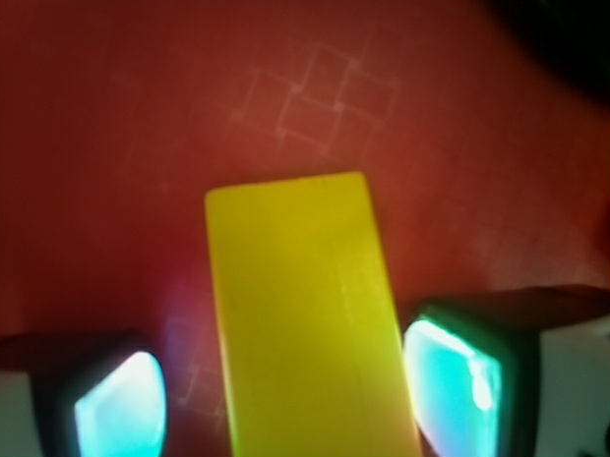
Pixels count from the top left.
The point at column 448, row 175 is at a depth of 6.6 cm.
The photo places the point at column 497, row 132 at a depth of 6.7 cm.
The depth of the point at column 468, row 193 is 6.7 cm.
The point at column 497, row 132 and the point at column 604, row 257 sit about 4.5 cm from each other.
Straight-line distance, the point at column 448, row 175 to the point at column 468, row 193: 0.6 cm.
